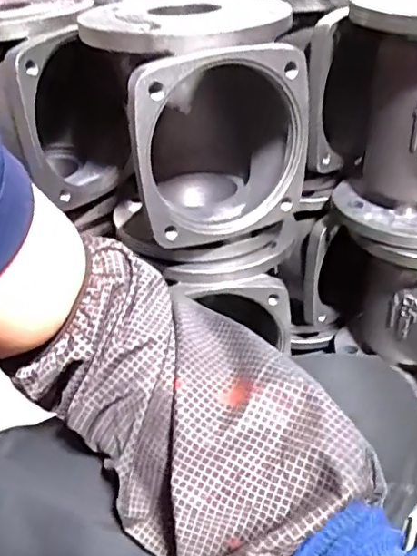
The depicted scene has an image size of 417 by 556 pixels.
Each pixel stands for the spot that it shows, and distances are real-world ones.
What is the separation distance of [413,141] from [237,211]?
167 mm

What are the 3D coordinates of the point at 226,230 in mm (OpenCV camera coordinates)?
(17, -40, 507)

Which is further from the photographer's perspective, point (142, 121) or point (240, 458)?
point (142, 121)

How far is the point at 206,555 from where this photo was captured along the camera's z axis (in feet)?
0.796

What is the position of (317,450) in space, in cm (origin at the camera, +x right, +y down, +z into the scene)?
(4.6, 7.3, 22.6)

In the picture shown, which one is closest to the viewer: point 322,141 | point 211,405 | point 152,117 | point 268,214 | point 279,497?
point 279,497

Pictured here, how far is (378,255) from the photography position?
0.553 metres

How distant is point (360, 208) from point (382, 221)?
0.032 meters

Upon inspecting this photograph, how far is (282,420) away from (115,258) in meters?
0.122

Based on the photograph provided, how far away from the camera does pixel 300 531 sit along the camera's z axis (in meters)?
0.205

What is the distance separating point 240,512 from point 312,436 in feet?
0.157

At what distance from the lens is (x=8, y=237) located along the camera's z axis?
233mm

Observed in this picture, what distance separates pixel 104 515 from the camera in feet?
0.978

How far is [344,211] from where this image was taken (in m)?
0.578

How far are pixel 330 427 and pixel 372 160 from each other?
38.4 cm

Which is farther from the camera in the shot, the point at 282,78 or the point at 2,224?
the point at 282,78

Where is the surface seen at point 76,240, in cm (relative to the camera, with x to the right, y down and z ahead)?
(-6.5, -1.7, 28.5)

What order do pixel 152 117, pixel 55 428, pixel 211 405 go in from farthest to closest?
pixel 152 117 → pixel 55 428 → pixel 211 405

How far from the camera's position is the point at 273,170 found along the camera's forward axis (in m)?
0.547

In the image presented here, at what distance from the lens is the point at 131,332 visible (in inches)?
11.06

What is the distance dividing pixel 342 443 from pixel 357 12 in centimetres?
38.0

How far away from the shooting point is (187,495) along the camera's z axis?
0.801 feet
